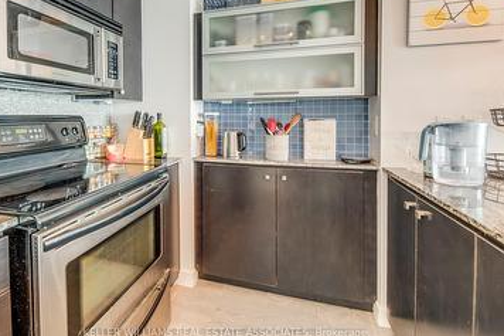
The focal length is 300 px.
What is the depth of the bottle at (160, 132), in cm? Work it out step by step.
Endpoints: (159, 112), (159, 158)
Real span ≈ 32.6 cm
Apparent span = 158 - 112 = 46 px
Distance = focal length × real span / apparent span = 300 × 32.6 / 46 = 212.6 cm
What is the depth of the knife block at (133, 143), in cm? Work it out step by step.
Endpoints: (133, 127), (133, 163)
Real span ≈ 23.8 cm
Apparent span = 163 - 127 = 36 px
Distance = focal length × real span / apparent span = 300 × 23.8 / 36 = 198.3 cm
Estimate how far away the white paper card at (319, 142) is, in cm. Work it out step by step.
Endpoints: (319, 117), (319, 161)
Real span ≈ 31.6 cm
Apparent span = 161 - 117 = 44 px
Distance = focal length × real span / apparent span = 300 × 31.6 / 44 = 215.5 cm
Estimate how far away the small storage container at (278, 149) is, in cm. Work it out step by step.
Endpoints: (277, 134), (277, 161)
Real span ≈ 18.6 cm
Apparent span = 161 - 134 = 27 px
Distance = focal length × real span / apparent span = 300 × 18.6 / 27 = 206.7 cm
